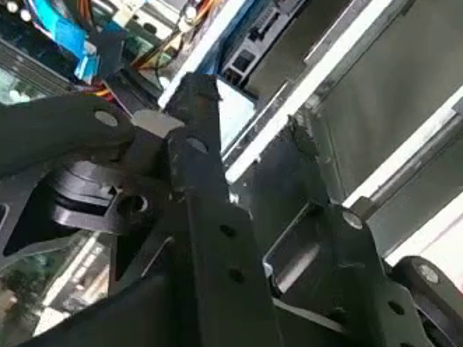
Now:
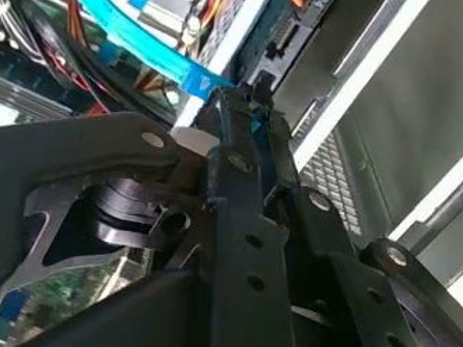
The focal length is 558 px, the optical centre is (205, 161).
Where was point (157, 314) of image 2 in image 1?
on the gripper
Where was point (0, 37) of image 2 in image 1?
[13, 8]
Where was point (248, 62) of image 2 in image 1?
[234, 44]
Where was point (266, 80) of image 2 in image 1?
[245, 60]
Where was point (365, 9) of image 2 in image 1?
[335, 6]
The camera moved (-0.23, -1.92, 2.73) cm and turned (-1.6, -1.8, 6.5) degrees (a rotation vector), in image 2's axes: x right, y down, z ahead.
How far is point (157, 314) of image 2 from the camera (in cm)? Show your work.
Match in image 1: it moves with the camera, so can't triangulate
Depth by eye ≈ 7.7 cm
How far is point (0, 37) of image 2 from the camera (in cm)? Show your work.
Match in image 1: (13, 8)
Lens distortion: small
With the camera's turn undone = (13, 8) rotated by (1.6, 1.8, -6.5) degrees = (14, 15)
Shift in y = 15 - 37 = -22 px
Pixels from centre = 15 - 161 = -146 px
Depth = (focal length * move down - pixels from centre * move ahead) / shift = (558 * (-1.92) - (-146) * 2.73) / (-22) = (-1071.36 - (-398.58)) / (-22) = -672.78 / (-22) = 30.6 cm
